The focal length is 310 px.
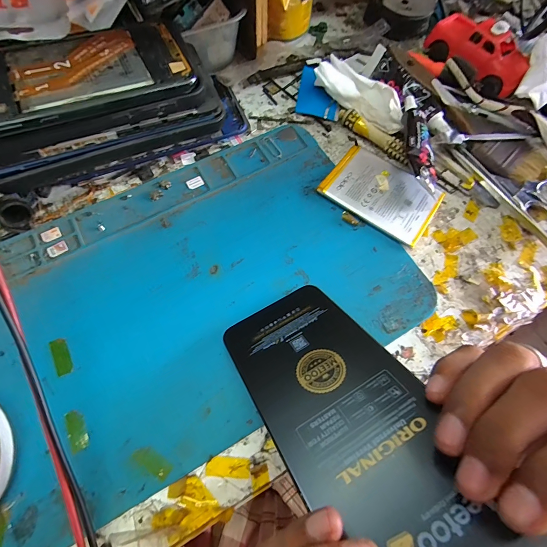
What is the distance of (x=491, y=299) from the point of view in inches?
8.80

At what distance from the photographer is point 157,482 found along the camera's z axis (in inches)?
6.98

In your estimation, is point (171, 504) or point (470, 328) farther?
point (470, 328)

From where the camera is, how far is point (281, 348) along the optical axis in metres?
0.182

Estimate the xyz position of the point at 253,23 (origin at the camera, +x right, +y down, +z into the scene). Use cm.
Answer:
(-1.8, -22.1, 27.7)

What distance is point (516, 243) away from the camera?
0.246m

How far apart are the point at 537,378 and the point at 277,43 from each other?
329mm

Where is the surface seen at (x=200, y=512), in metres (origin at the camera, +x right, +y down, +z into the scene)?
(-0.041, 0.133, 0.174)

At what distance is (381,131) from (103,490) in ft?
1.051

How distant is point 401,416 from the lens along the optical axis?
0.137 m

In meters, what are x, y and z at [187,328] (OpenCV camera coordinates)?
(-0.059, 0.037, 0.213)

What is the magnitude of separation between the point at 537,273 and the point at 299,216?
7.25 inches

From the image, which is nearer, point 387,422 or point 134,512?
point 387,422

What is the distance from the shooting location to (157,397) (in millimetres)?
195

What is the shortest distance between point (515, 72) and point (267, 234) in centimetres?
27.6

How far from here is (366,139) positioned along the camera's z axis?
278 mm

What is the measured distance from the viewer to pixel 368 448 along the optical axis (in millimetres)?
130

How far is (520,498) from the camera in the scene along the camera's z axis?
9.6cm

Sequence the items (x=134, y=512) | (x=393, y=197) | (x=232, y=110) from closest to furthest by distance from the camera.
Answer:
(x=134, y=512), (x=393, y=197), (x=232, y=110)

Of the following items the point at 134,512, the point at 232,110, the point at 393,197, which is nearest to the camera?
the point at 134,512

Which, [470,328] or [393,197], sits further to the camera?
[393,197]

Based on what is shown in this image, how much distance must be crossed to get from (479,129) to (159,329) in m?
0.313

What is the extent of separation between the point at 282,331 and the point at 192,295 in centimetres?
7.1
